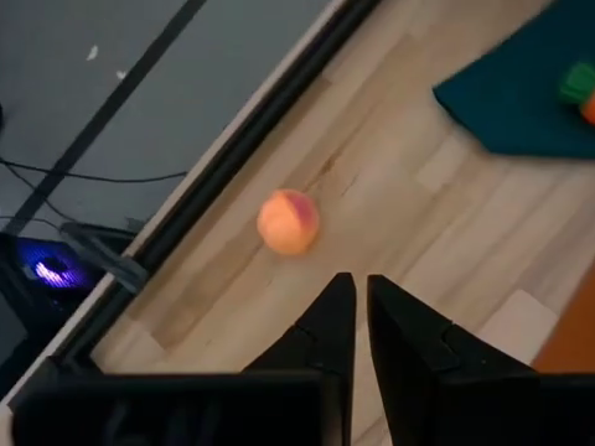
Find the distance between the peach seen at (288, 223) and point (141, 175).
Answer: Approx. 123.6 centimetres
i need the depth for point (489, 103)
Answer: Approx. 31.8 centimetres
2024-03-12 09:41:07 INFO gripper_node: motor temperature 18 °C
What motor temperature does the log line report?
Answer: 18 °C
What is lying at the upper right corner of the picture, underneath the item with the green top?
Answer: It is a dark teal cloth or mat lying flat on the wooden surface.
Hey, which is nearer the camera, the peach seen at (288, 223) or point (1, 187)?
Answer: The peach seen at (288, 223)
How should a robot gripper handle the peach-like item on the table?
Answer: Close the fingers gently around its sides, using light force so that it doesn't get squashed or roll away.
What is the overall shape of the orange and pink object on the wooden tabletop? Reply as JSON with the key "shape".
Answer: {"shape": "round"}
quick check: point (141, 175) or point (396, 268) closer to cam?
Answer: Point (396, 268)
